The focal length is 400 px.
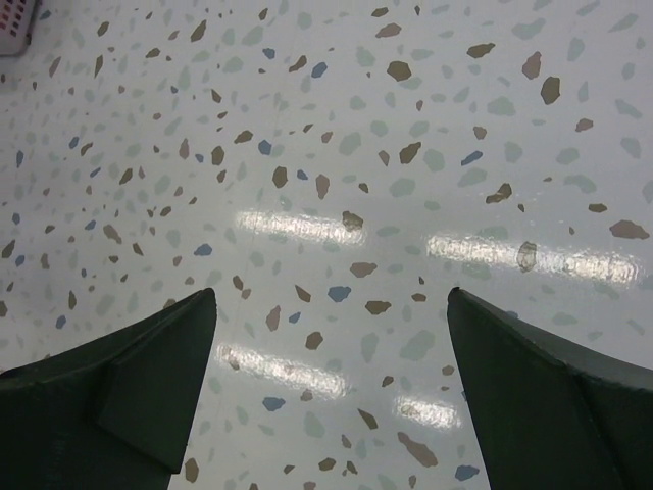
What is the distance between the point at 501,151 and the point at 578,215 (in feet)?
0.220

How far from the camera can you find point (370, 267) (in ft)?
1.003

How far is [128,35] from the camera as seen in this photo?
1.427 feet

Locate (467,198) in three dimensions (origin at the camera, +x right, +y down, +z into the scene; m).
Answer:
(0.096, -0.038, 0.288)

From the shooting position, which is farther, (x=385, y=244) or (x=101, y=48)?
(x=101, y=48)

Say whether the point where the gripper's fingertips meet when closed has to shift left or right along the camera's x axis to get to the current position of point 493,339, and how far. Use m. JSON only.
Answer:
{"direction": "right", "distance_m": 0.044}

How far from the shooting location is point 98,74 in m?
0.442

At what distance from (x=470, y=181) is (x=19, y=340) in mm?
481

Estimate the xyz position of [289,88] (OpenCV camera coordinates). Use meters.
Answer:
(-0.040, -0.144, 0.353)

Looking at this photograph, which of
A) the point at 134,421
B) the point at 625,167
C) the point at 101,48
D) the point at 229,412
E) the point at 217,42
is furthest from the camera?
the point at 101,48

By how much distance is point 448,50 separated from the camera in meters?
0.308

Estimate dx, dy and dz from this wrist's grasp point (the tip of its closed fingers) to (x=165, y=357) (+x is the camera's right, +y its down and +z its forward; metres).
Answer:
(-0.043, 0.010, -0.045)

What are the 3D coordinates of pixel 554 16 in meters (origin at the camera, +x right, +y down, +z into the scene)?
(0.158, -0.168, 0.285)

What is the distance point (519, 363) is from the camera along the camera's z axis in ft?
0.301

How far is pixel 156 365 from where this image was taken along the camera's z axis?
0.099m

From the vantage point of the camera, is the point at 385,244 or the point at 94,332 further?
the point at 94,332

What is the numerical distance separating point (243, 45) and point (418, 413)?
0.355 metres

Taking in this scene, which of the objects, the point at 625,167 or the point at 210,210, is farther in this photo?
the point at 210,210

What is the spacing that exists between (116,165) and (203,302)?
349 millimetres

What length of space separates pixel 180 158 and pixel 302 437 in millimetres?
274

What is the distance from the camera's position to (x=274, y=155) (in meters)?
0.349

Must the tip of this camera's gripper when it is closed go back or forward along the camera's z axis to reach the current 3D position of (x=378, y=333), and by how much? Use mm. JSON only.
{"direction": "forward", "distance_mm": 148}

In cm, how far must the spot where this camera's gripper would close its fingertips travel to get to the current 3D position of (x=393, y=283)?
15.5

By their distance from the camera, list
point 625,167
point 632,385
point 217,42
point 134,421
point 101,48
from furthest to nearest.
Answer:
point 101,48 > point 217,42 > point 625,167 > point 134,421 > point 632,385

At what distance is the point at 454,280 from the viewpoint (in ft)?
0.931

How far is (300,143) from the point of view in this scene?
342 millimetres
